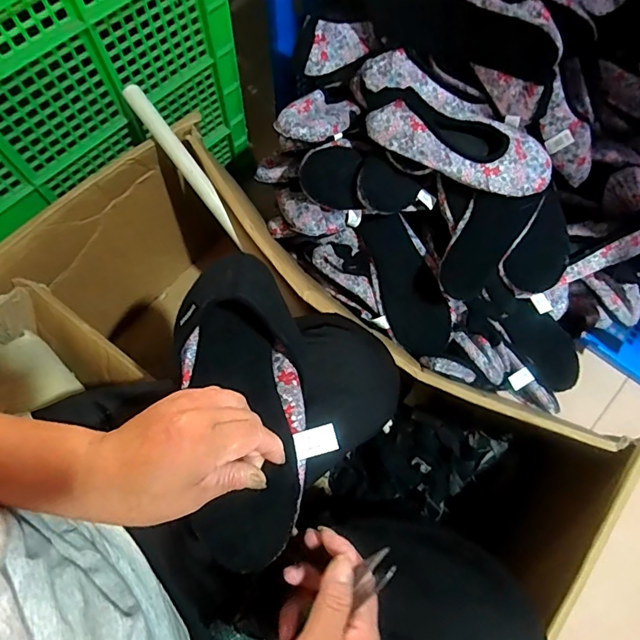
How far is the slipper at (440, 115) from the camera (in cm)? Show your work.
Edges: (357, 72), (541, 192)
Physical size across the line of sight ~ 29.9 cm
Apparent size = sqrt((541 - 357)**2 + (192 - 72)**2) = 220 px
Focal length ~ 470 px
Depth = focal length * physical size / apparent size = 470 * 29.9 / 220 = 63.9 cm
